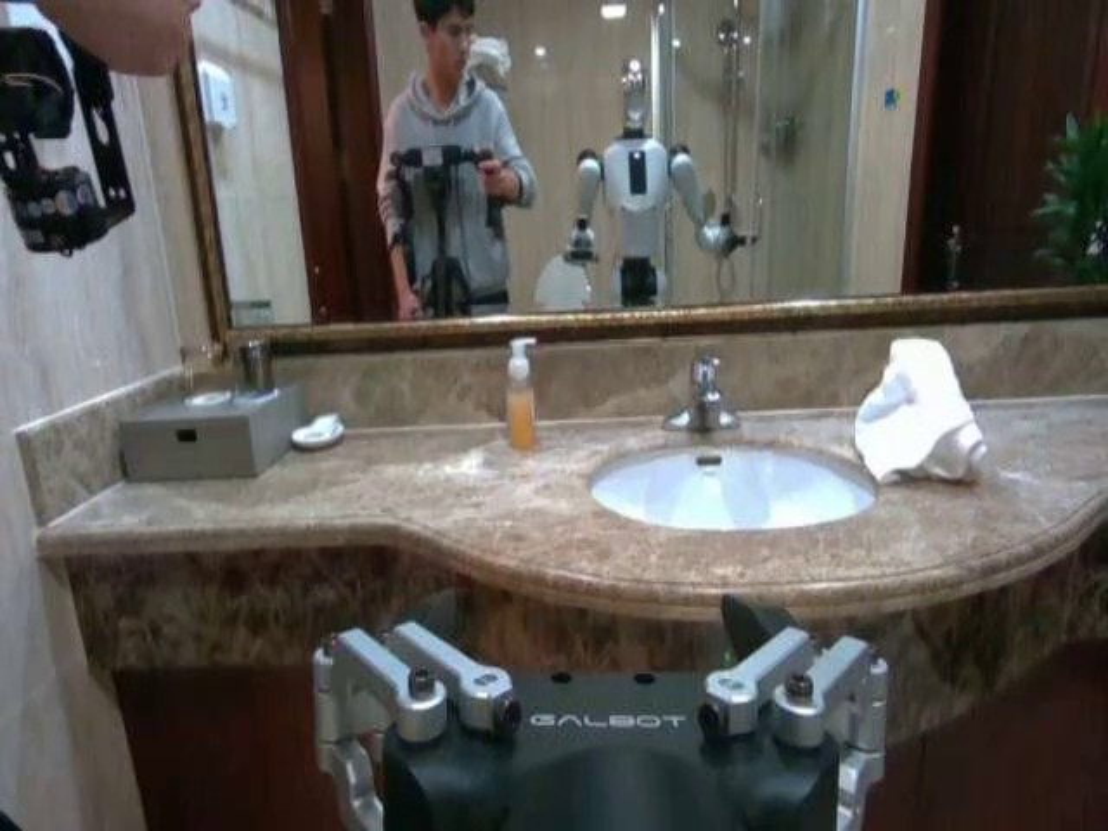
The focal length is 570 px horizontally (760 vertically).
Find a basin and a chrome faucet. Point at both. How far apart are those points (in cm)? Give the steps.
Basin: at (695, 489), depth ≈ 80.4 cm
Chrome faucet: at (705, 414), depth ≈ 96.4 cm
Difference across the image ≈ 9.8 cm
Depth difference = 96.4 − 80.4 = 16.0 cm
Total distance = √(difference across the image² + depth difference²) = √(9.8² + 16.0²) = 18.8 cm
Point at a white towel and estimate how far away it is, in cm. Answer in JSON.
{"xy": [918, 428], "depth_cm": 77.8}
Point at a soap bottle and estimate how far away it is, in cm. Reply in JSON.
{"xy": [521, 390], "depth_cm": 93.6}
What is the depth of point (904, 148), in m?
2.023
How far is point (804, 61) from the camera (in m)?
2.613
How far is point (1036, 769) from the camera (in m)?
0.892
